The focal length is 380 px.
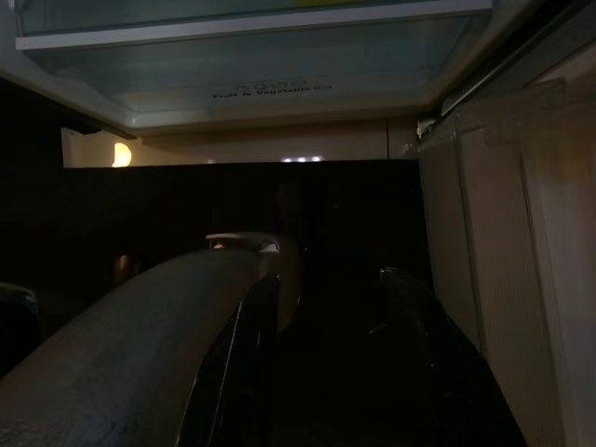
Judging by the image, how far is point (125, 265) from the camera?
2.251 ft

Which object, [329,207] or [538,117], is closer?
[538,117]

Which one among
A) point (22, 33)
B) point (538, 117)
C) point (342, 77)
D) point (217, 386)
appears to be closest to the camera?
point (217, 386)

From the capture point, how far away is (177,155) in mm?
687

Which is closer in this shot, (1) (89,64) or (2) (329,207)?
(1) (89,64)

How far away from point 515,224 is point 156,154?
59.0cm

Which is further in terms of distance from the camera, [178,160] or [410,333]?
[178,160]

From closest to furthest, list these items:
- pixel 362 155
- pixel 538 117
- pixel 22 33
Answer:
pixel 538 117, pixel 22 33, pixel 362 155

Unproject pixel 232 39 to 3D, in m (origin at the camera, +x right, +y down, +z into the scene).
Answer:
(-0.064, -0.172, 0.360)

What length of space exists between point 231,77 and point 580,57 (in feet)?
1.200

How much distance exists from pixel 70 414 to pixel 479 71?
18.16 inches

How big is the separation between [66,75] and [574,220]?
0.520 metres

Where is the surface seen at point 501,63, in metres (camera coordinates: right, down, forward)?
(0.191, -0.146, 0.354)

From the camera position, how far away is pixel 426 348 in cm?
7.7

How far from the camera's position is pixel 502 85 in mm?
346

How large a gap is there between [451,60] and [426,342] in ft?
1.534

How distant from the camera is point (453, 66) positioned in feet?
1.505

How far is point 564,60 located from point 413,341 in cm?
26.6

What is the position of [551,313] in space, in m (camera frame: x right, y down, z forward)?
(0.215, 0.080, 0.319)

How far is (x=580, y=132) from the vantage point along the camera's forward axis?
0.856 feet

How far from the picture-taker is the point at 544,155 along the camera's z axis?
29.0 centimetres

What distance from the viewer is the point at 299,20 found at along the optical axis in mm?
345

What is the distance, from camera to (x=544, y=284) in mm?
316
